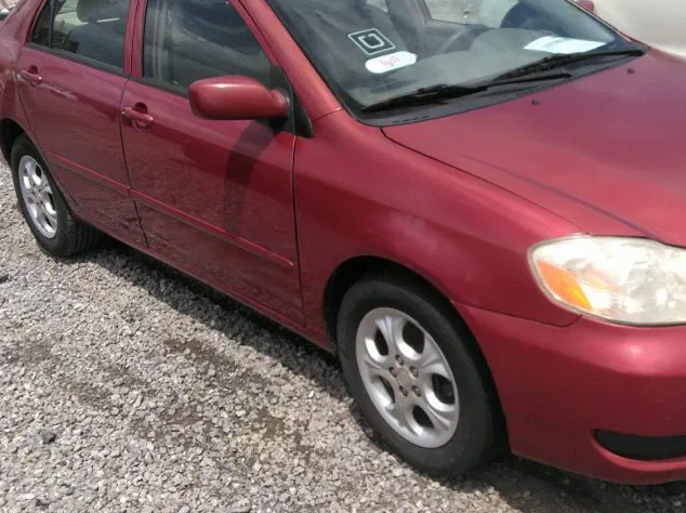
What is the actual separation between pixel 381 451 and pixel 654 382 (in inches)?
46.0

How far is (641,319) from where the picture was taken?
226 cm

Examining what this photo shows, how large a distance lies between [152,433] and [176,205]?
91 centimetres

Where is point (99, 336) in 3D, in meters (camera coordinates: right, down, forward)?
(-1.11, 0.36, 4.26)

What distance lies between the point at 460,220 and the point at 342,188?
0.48 m

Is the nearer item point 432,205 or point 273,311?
point 432,205

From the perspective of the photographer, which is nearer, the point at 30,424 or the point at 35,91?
the point at 30,424

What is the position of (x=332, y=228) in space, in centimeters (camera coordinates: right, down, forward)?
(-3, -9, 289)

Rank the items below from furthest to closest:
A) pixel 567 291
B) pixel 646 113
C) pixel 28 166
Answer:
1. pixel 28 166
2. pixel 646 113
3. pixel 567 291

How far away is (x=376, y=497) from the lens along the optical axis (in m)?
2.91

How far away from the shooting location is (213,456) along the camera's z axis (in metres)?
3.23

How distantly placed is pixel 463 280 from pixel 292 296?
0.92 m

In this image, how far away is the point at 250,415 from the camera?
3.44m

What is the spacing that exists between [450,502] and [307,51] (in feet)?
5.13

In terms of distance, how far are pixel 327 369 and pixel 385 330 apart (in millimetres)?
878

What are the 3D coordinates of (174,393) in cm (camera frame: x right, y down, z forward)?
(-66, 54, 367)

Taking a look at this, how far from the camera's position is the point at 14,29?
489 centimetres

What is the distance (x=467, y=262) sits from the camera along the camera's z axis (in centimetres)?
246

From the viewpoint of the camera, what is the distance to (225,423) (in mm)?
3410

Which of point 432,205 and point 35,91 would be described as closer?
point 432,205

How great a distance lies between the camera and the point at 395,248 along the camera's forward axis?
2643mm

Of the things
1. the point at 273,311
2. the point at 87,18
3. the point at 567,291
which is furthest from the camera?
the point at 87,18

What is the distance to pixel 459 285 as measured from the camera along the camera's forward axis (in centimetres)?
248
